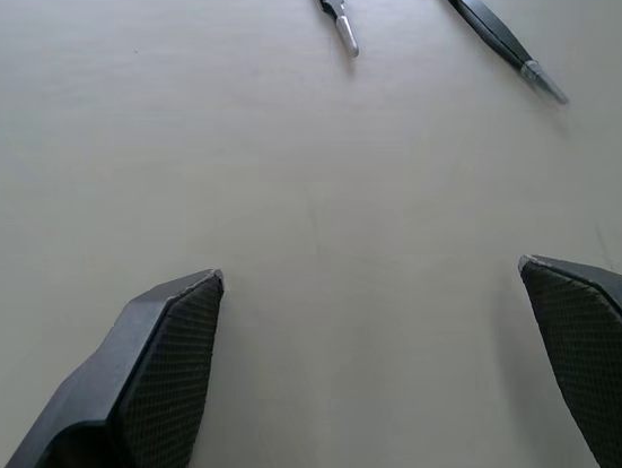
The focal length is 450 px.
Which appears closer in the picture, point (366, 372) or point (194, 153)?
point (366, 372)

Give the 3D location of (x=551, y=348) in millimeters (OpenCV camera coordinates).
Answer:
(48, 23, 86)

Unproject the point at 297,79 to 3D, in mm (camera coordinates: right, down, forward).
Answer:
(-4, -50, 143)

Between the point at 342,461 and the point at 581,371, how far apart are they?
4.8cm

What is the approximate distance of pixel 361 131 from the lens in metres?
0.133

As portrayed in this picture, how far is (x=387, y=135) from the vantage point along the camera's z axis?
13.3cm

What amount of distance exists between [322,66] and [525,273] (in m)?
0.096

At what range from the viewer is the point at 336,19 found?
159 millimetres

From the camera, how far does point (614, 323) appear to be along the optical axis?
0.065 m

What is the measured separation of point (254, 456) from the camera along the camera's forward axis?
8.8cm

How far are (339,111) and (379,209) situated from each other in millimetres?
38

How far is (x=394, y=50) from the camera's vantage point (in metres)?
0.154

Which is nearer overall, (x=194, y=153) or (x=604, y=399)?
(x=604, y=399)

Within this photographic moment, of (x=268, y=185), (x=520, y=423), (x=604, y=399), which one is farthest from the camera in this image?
(x=268, y=185)

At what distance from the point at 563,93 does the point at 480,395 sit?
110 millimetres

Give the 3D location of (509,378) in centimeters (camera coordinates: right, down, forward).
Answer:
(4.4, 3.2, 9.6)

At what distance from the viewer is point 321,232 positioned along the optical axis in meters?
0.114

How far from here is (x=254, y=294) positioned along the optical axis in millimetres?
103

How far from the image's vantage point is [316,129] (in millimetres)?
132

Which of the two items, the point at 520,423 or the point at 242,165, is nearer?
the point at 520,423

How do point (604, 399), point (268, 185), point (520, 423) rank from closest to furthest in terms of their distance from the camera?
point (604, 399)
point (520, 423)
point (268, 185)

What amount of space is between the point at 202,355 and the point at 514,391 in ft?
0.218

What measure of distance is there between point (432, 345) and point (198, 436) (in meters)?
0.053
